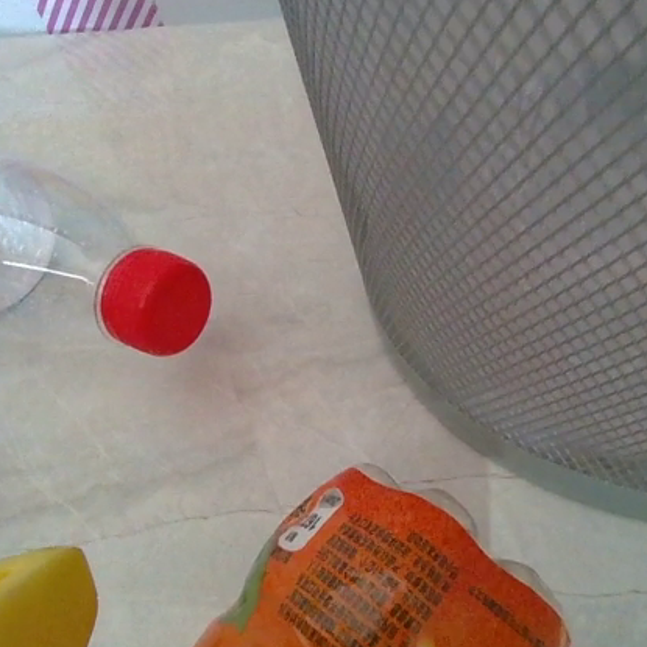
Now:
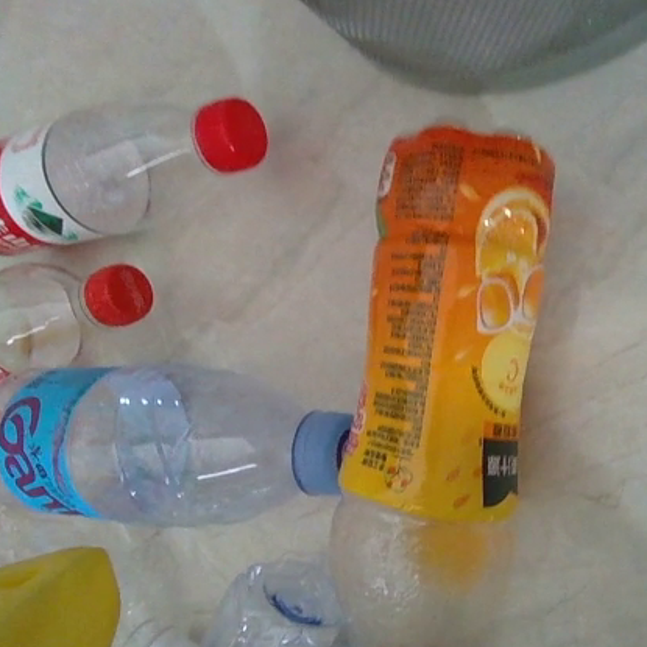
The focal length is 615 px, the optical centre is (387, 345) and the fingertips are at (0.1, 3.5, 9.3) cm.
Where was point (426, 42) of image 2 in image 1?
[465, 364]
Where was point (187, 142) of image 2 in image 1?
[96, 273]
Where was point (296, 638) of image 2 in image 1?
out of view
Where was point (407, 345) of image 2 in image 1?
out of view
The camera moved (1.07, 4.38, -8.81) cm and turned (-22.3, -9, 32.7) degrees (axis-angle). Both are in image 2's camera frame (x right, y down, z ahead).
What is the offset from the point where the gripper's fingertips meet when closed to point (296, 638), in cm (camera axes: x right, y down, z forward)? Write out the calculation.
In image 1: out of view, so can't triangulate
Depth: about 22.8 cm
Right of the camera = (x - centre x) * depth / focal length = (296 - 387) * 22.8 / 615 = -3.4 cm
Down from the camera = (y - centre y) * depth / focal length = (638 - 345) * 22.8 / 615 = 10.9 cm
From the fingertips = (right, down, depth) - fingertips = (-3.4, 10.9, 22.8) - (0.1, 3.5, 9.3) = (-3.5, 7.4, 13.5) cm
Would closing now pinch that exact spot? no
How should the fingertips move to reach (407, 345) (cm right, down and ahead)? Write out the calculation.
In image 1: out of view, so can't triangulate
Depth: about 19.3 cm
Right of the camera = (x - centre x) * depth / focal length = (407 - 387) * 19.3 / 615 = 0.6 cm
Down from the camera = (y - centre y) * depth / focal length = (345 - 345) * 19.3 / 615 = 0.0 cm
From the fingertips = (right, down, depth) - fingertips = (0.6, 0.0, 19.3) - (0.1, 3.5, 9.3) = (0.5, -3.5, 10.0) cm
Would closing now pinch that exact spot? no
